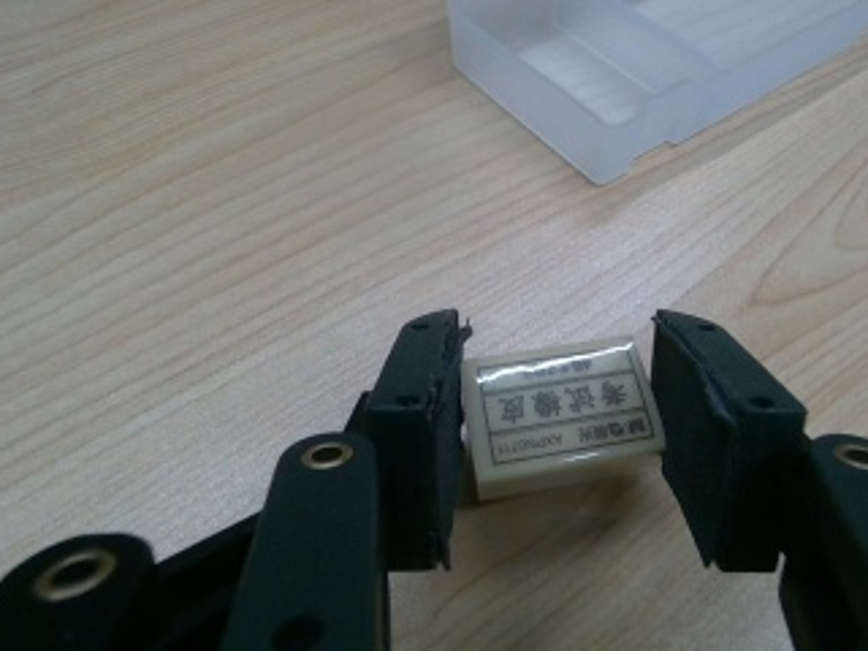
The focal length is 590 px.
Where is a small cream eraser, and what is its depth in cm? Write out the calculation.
Position in the image: (560, 410)
Endpoints: (467, 431), (651, 398)
Apparent span = sqrt((651 - 467)**2 + (431 - 398)**2) = 187 px
True span ~ 2.9 cm
Depth = focal length * true span / apparent span = 590 * 2.9 / 187 = 9.1 cm
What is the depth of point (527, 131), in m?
0.170
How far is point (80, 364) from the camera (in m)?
0.127
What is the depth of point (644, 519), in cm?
11.1
